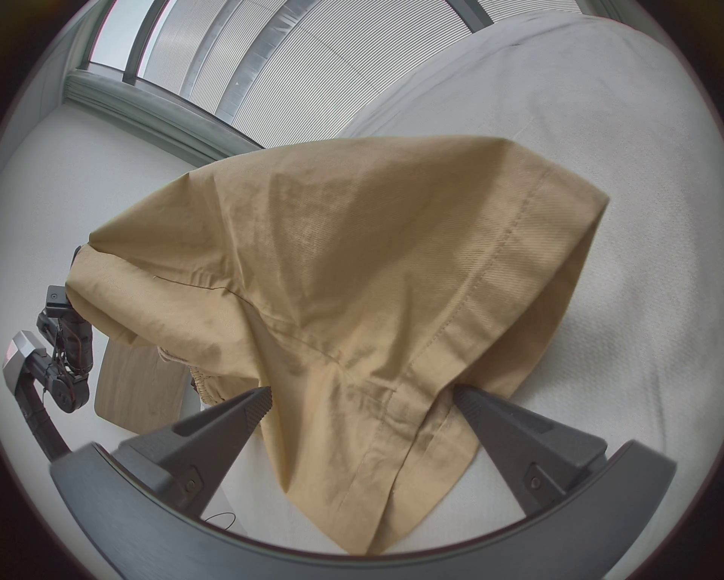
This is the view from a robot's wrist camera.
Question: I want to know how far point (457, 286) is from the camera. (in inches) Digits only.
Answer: 2.8

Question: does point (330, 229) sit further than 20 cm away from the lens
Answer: No

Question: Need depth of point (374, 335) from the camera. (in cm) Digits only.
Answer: 10.1

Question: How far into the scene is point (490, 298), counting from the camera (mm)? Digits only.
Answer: 60

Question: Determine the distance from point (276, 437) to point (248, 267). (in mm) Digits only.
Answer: 117

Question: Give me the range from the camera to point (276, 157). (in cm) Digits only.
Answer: 8.5

